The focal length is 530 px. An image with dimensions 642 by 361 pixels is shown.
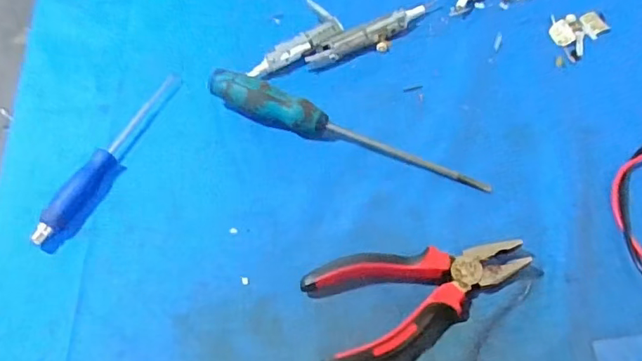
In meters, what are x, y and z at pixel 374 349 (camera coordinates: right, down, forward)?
(0.035, 0.111, 0.350)

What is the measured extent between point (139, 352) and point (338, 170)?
204mm

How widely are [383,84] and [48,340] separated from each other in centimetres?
33.8

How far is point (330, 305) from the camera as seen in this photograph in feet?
1.25

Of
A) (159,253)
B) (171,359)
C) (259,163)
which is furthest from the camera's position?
(259,163)

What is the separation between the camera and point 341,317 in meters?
0.38

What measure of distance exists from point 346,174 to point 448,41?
176 millimetres

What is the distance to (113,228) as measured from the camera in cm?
42.5

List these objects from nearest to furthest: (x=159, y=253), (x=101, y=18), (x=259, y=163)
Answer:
(x=159, y=253) → (x=259, y=163) → (x=101, y=18)

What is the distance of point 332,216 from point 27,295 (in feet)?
0.77

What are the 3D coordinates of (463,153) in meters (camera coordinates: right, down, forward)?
(0.118, -0.022, 0.441)

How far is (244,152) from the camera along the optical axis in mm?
464

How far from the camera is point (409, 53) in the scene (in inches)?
19.88

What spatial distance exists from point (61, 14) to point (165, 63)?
147 mm

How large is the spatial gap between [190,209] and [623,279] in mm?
327

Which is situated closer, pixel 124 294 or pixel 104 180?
pixel 124 294

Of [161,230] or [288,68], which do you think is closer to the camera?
[161,230]

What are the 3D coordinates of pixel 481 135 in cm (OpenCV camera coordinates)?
(13.5, -3.7, 44.9)

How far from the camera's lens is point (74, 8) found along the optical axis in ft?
1.89

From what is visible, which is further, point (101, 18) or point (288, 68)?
point (101, 18)

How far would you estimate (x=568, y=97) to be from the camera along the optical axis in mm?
465

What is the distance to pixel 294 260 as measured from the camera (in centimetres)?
40.5

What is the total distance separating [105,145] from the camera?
46.3 centimetres
